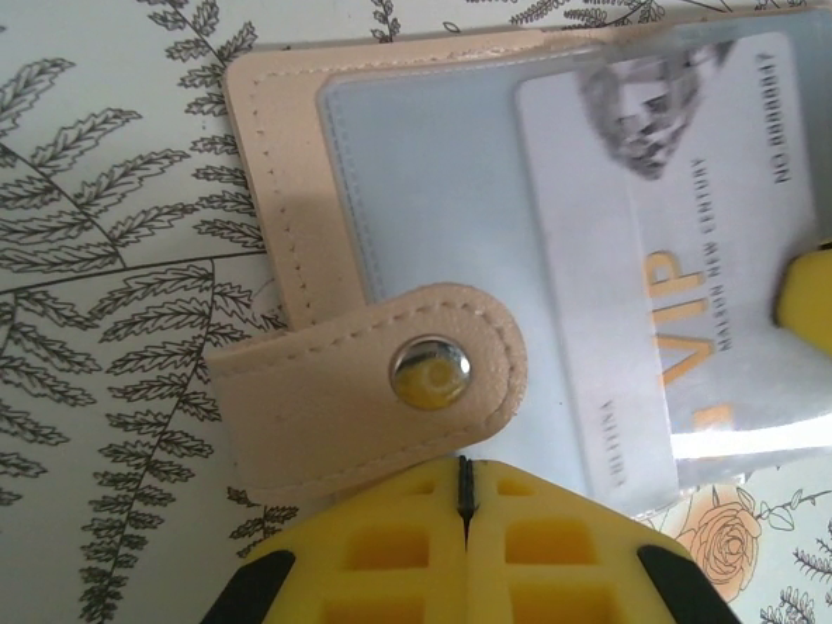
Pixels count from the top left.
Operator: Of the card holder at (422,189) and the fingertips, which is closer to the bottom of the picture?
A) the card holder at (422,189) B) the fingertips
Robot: B
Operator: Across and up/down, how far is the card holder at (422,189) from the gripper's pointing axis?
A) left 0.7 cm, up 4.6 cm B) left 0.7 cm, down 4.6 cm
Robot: A
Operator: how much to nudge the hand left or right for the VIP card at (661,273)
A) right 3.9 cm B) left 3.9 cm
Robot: A
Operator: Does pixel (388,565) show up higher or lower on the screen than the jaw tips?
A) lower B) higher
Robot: A
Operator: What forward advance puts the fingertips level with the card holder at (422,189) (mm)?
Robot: 21 mm.
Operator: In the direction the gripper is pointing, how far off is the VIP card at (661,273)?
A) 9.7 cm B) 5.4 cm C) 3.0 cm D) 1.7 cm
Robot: C
